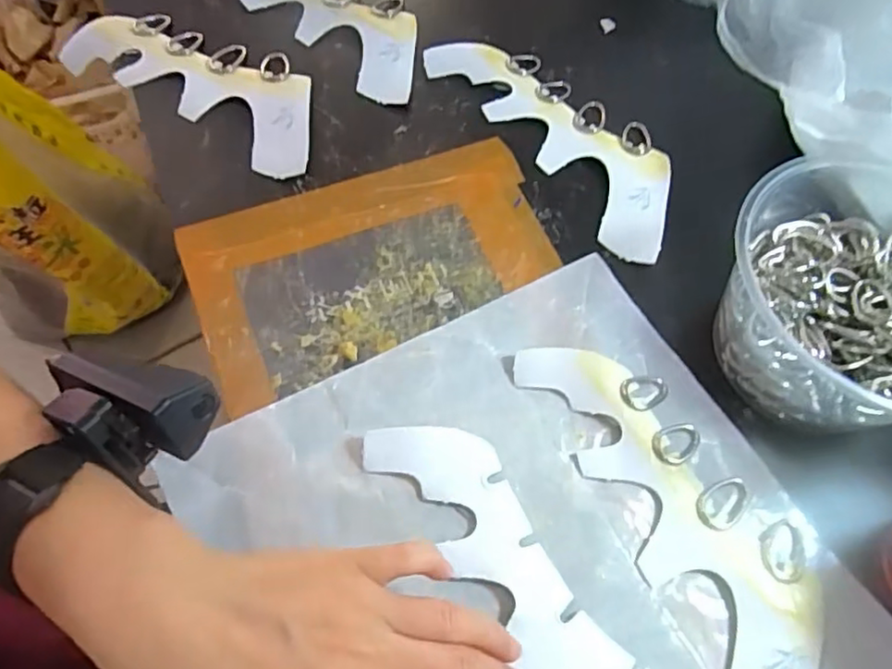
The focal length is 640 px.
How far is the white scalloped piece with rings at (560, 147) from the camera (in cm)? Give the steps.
Edges: (430, 47), (654, 263)
Real span ≈ 21.3 cm
Apparent span = √((654 - 430)² + (263 - 47)²) = 311 px
Distance = focal length · real span / apparent span = 640 · 21.3 / 311 = 43.8 cm
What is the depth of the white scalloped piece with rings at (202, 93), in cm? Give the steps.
Edges: (75, 31), (310, 155)
Real span ≈ 18.4 cm
Apparent span = √((310 - 75)² + (155 - 31)²) = 266 px
Distance = focal length · real span / apparent span = 640 · 18.4 / 266 = 44.3 cm
